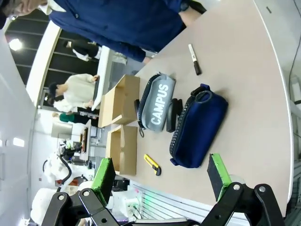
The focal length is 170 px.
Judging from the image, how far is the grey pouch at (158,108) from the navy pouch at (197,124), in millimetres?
That's roughly 252 millimetres.
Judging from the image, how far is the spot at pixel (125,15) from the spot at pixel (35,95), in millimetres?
That's roughly 5541 millimetres.
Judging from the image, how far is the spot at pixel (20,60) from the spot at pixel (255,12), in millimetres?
That's roughly 6622 millimetres.
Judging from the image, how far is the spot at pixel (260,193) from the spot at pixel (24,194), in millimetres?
That's roughly 5974 millimetres.
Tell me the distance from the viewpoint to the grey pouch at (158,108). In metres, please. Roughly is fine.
0.63 metres or so.
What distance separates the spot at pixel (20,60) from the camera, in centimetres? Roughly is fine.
Looks like 451 centimetres.
